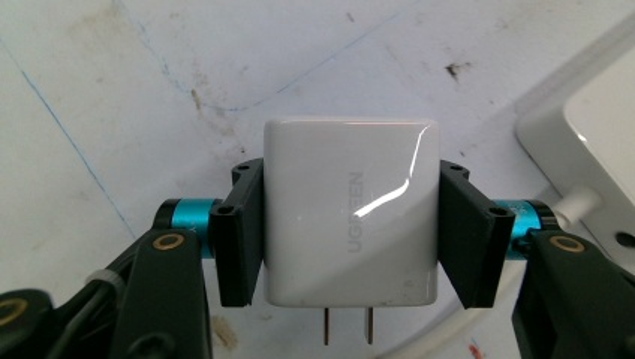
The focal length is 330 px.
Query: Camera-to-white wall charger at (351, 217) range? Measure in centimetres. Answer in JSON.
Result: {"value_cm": 8.8}
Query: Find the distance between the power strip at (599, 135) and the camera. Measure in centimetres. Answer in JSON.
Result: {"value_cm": 13.2}
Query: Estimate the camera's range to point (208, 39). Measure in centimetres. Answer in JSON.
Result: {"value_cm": 15.8}
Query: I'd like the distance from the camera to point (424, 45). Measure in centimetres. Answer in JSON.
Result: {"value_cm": 16.5}
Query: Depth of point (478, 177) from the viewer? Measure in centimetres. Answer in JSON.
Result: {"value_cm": 15.7}
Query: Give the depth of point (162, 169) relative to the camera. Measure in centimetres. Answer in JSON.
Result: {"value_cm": 14.7}
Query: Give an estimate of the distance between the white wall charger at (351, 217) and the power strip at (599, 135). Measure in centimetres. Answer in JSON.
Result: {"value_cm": 11.9}
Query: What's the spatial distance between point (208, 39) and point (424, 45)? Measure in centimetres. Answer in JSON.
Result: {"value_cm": 10.8}
